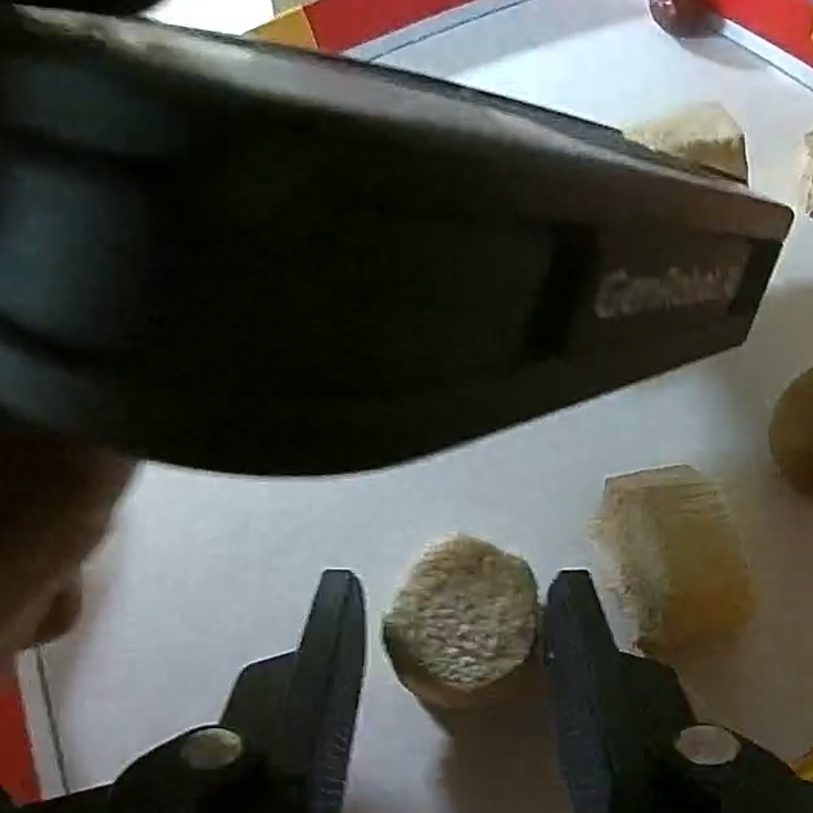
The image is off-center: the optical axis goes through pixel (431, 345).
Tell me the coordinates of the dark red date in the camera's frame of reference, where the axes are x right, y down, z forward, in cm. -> (7.7, -12.7, 22.7)
